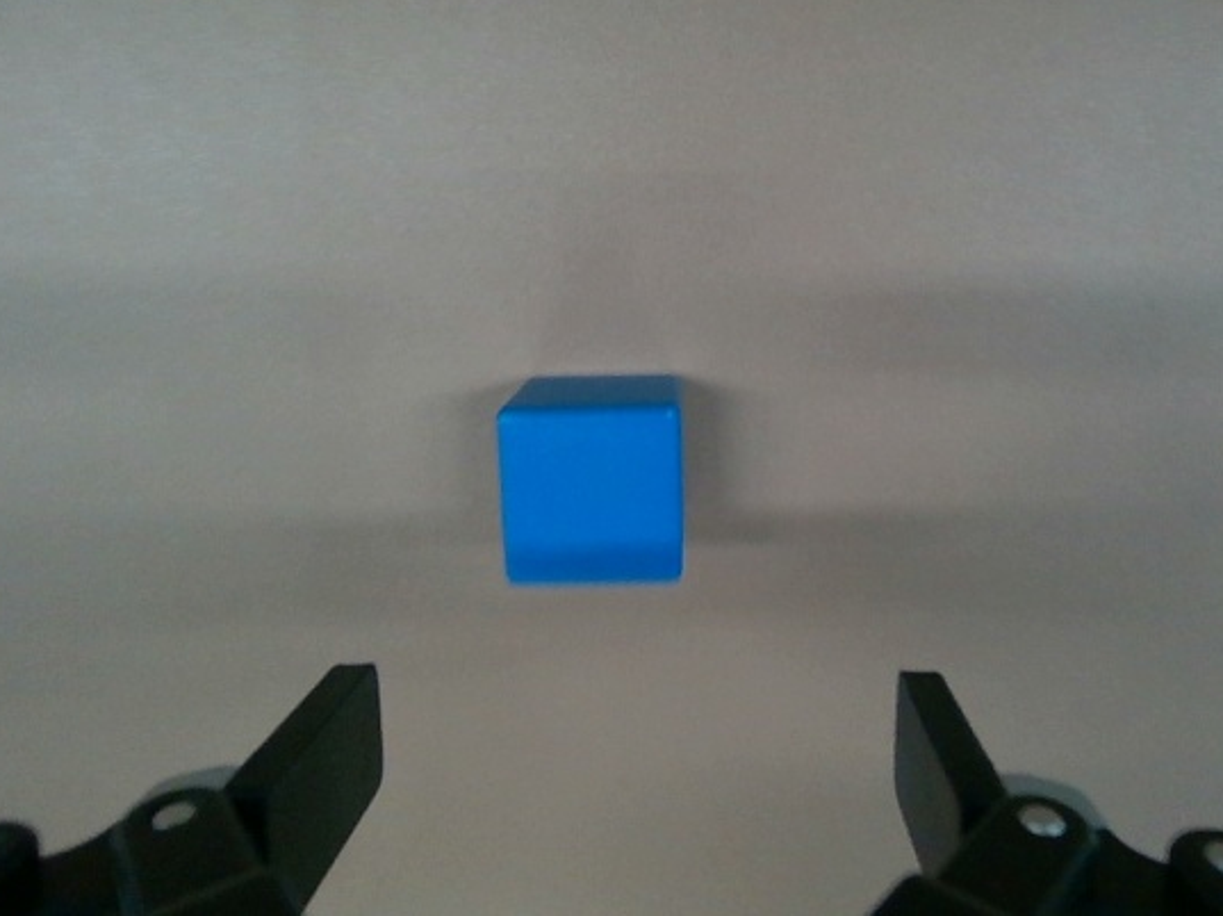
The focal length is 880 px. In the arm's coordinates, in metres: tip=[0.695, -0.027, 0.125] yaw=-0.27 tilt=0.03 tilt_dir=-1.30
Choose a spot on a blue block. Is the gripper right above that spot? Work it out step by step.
Blue block: at (591, 481)
Spot straight below the gripper: (657, 549)
Error right in the picture ≈ -0.018 m
Error up in the picture ≈ 0.020 m
Picture right, in the arm's axes = (cos(yaw), sin(yaw)) = (cos(-0.27), sin(-0.27)) = (0.964, -0.267)
Picture up, in the arm's axes = (-sin(yaw), cos(yaw)) = (0.267, 0.964)
Move = error right × picture right + error up × picture up = -0.018 × (0.964, -0.267) + 0.020 × (0.267, 0.964) = (-0.012, 0.024) m
New position = tip + move = (0.695, -0.027) + (-0.012, 0.024) = (0.683, -0.003) m
Distance to move = √((-0.012)² + 0.024²) = 0.027 m
Lined up (within 0.02 m)? 0.027 ≥ 0.02, so no
